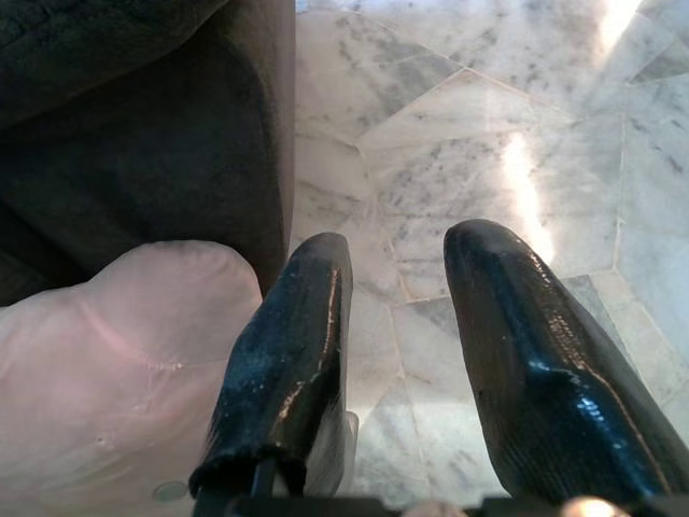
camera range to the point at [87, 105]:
24.7 centimeters
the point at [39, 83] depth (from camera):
19.5 centimeters
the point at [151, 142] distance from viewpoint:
27.5 centimeters
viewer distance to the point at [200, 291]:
35.5 centimeters
